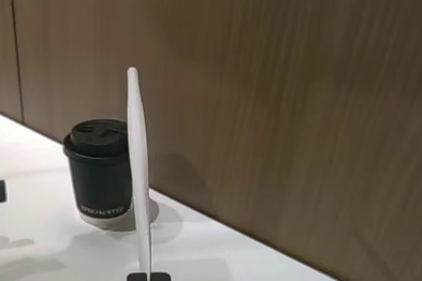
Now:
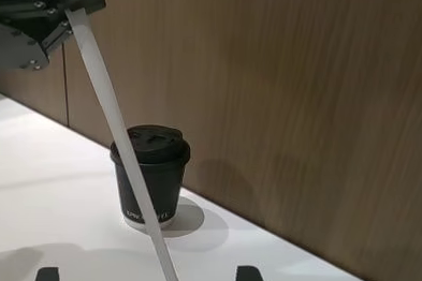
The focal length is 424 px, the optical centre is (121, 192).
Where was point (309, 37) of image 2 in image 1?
[255, 31]
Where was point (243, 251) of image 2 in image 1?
[197, 243]
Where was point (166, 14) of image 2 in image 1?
[118, 9]
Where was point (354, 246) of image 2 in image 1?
[302, 234]
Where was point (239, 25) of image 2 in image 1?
[189, 19]
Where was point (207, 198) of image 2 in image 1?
[161, 192]
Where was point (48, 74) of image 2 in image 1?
[1, 70]
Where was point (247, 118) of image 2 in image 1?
[198, 112]
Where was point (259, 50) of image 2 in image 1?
[208, 45]
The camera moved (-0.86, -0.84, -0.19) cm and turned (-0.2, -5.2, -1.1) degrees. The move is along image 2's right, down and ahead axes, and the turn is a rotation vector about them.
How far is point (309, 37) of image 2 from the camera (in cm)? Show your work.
Same point in image 1: (255, 31)
Lens distortion: small
Corrected for the turn = (255, 31) rotated by (0.2, 5.2, 1.1) degrees = (302, 27)
Shift in y = 27 - 37 = -10 px
Pixels from centre = 27 - 192 = -165 px
Depth = (focal length * move down - pixels from centre * move ahead) / shift = (424 * (-0.84) - (-165) * (-0.19)) / (-10) = (-356.16 - 31.35) / (-10) = -387.51 / (-10) = 38.8 cm
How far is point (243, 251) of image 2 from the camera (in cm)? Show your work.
Same point in image 1: (197, 243)
Lens distortion: small
Corrected for the turn = (197, 243) rotated by (0.2, 5.2, 1.1) degrees = (236, 244)
Shift in x = 236 - 243 = -7 px, too small to triangulate
Estimated depth ~ 47.0 cm
